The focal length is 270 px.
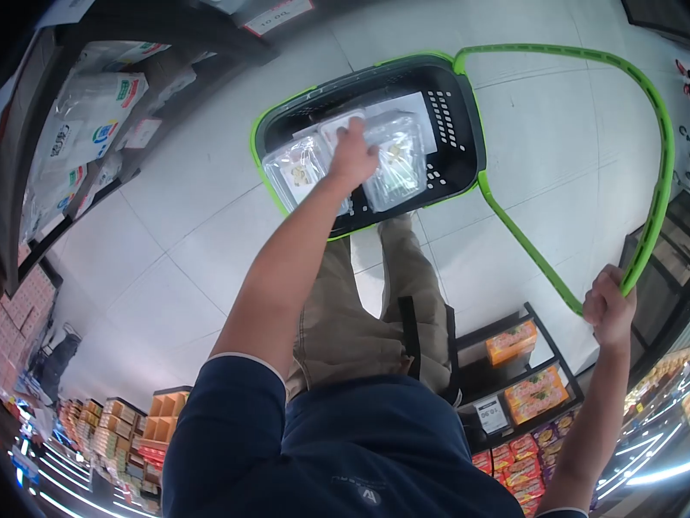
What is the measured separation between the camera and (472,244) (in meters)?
1.231

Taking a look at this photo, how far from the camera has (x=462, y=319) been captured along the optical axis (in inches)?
63.54

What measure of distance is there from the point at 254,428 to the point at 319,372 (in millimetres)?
278

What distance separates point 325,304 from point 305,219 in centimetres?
23.8

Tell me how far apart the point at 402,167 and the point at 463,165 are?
8.43 inches

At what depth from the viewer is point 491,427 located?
3.719ft

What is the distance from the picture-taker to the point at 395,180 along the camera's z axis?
518mm

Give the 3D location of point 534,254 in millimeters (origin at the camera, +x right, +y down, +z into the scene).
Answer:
(343, -10, 391)

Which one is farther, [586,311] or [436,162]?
[436,162]

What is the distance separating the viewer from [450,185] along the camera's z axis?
2.080 feet

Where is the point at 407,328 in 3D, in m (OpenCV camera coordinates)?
(0.120, 0.136, 0.493)

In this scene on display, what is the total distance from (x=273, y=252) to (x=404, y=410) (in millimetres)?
274

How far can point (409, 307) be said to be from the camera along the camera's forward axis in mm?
523

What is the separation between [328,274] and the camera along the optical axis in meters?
0.604

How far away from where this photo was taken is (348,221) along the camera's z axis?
70.9 centimetres

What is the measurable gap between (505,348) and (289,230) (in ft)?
5.681

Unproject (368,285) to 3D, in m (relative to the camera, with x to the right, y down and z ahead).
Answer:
(0.109, 0.123, 1.247)

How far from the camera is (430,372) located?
459 mm

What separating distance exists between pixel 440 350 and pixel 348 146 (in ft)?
1.438
